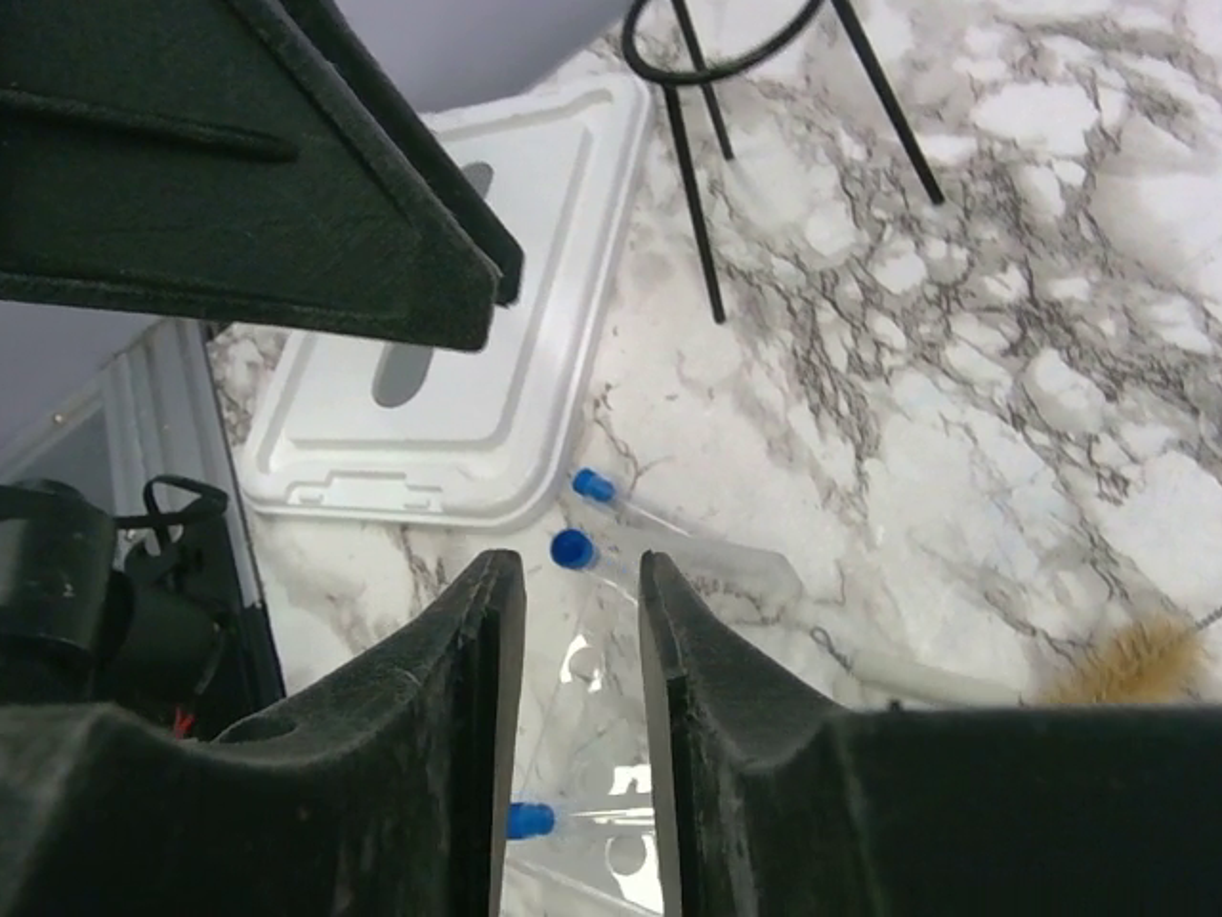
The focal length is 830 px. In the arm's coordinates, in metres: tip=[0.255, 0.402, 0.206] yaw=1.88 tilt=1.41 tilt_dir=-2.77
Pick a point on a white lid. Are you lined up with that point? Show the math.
White lid: at (510, 392)
Going straight down, the gripper lands at: (802, 757)
Error right in the picture ≈ -0.120 m
Error up in the picture ≈ 0.183 m
Picture right, in the arm's axes = (cos(yaw), sin(yaw)) = (cos(1.88), sin(1.88)) = (-0.304, 0.953)
Picture up, in the arm's axes = (-sin(yaw), cos(yaw)) = (-0.953, -0.304)
Move = error right × picture right + error up × picture up = -0.120 × (-0.304, 0.953) + 0.183 × (-0.953, -0.304) = (-0.138, -0.170) m
Goal = tip + move = (0.255, 0.402) + (-0.138, -0.170) = (0.117, 0.232) m
Distance to move = √((-0.138)² + (-0.170)²) = 0.219 m
Lined up (within 0.02 m)? 0.219 ≥ 0.02, so no
